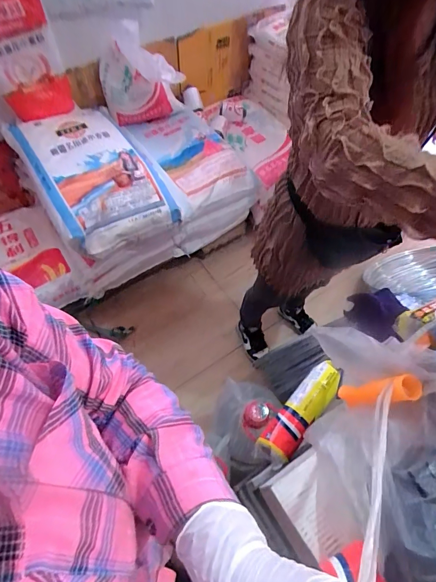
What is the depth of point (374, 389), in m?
0.520
